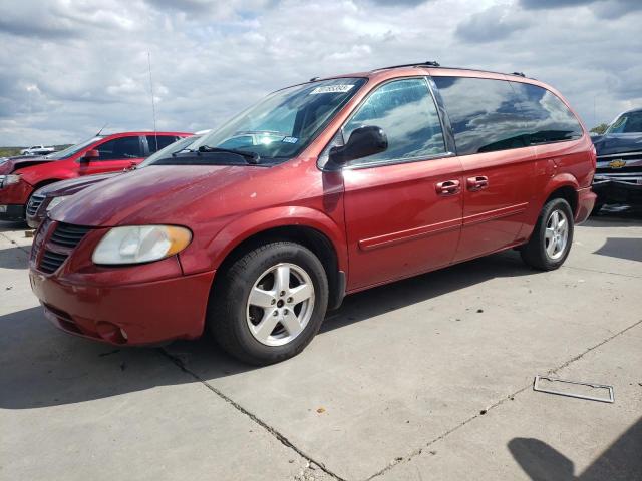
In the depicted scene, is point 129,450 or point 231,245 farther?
point 231,245

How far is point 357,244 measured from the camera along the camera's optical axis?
3.52 m

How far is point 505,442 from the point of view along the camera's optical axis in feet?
7.82

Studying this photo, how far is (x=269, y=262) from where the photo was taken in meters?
3.08

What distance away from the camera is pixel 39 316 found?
4.32m

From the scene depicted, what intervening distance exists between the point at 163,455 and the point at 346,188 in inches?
72.3

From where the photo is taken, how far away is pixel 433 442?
2.39 metres

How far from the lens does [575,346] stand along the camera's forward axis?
11.2 feet

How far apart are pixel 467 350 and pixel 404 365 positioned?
467 millimetres

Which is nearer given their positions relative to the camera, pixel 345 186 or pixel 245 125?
pixel 345 186

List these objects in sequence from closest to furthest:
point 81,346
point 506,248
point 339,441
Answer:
1. point 339,441
2. point 81,346
3. point 506,248

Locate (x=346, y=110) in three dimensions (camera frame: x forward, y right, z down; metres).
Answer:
(3.58, 0.17, -0.85)

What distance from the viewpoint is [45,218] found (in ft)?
11.4

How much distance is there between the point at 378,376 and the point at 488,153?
2.14m

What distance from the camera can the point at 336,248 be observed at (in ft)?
11.2

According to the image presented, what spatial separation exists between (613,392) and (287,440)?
1.69 meters

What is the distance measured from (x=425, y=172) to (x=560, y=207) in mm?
1975

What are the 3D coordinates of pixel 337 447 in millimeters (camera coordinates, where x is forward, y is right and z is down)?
(2385, 72, 901)

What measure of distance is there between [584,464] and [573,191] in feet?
11.7

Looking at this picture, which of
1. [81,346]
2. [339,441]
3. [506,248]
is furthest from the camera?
[506,248]

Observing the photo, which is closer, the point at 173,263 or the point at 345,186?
the point at 173,263

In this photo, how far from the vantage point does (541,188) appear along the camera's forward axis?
4.80 metres

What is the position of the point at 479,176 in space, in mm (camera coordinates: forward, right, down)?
(4203, 1219, -488)
